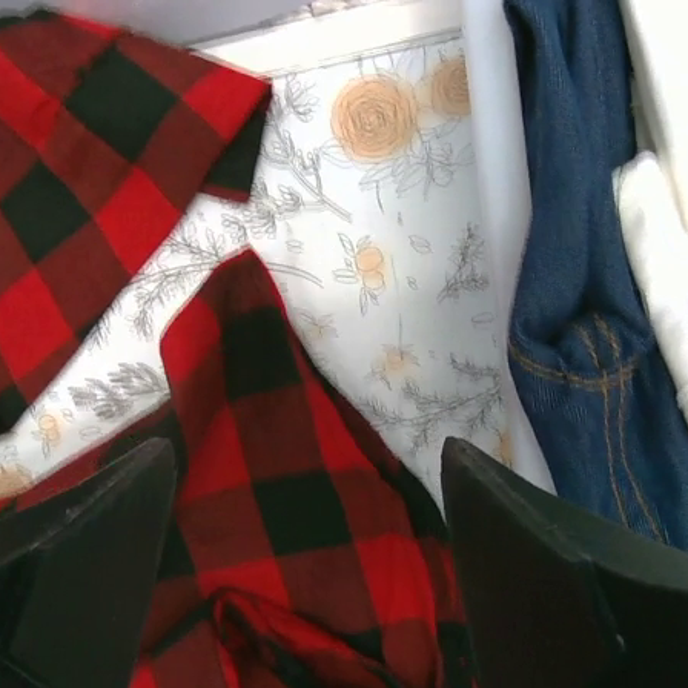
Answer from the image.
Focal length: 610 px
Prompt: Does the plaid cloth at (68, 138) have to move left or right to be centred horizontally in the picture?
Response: right

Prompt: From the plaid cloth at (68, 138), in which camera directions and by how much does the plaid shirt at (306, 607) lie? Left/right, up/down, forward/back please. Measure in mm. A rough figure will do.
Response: 108 to the right, then 214 down, then 6 forward

